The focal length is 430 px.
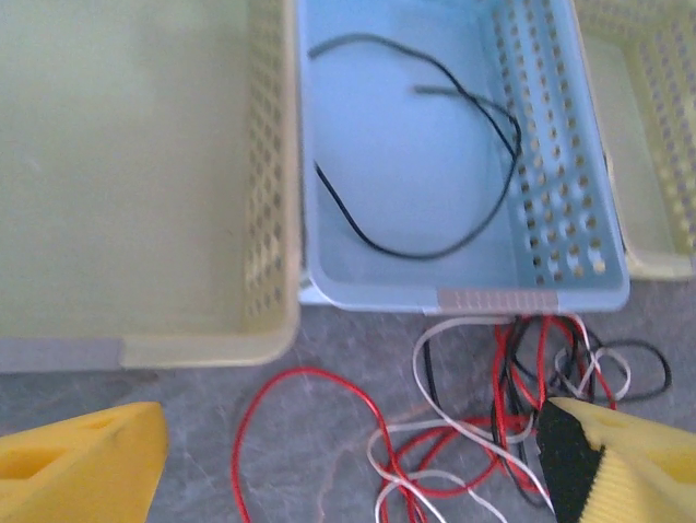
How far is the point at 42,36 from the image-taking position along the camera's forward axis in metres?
0.240

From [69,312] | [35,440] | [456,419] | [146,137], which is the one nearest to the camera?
[35,440]

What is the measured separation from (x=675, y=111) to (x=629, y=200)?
10.9 centimetres

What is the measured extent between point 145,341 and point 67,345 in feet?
0.079

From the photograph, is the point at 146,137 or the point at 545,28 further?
the point at 545,28

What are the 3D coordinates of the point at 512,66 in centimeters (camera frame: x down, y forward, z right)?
(-16.1, 35.5, 13.6)

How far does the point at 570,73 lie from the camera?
305mm

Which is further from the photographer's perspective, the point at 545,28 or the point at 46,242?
the point at 545,28

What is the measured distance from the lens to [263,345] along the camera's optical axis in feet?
0.553

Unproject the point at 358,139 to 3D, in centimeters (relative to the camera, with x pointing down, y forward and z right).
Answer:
(-8.8, 30.9, 0.8)

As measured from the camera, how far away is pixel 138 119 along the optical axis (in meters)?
0.250

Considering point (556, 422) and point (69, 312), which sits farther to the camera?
point (69, 312)

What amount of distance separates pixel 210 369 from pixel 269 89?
15.6 centimetres

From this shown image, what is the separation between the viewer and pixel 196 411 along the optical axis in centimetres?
22.7

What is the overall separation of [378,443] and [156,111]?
0.795ft

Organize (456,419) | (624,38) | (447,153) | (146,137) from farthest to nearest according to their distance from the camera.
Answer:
(624,38), (447,153), (456,419), (146,137)

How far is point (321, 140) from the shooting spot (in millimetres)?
296

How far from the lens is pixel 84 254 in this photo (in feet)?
0.727

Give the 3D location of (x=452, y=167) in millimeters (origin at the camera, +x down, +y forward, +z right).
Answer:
(-73, 338, 82)

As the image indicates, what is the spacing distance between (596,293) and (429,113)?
0.183m

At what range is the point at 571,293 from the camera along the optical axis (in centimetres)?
24.3

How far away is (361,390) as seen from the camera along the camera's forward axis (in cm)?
26.3

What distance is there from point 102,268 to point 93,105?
0.096 m
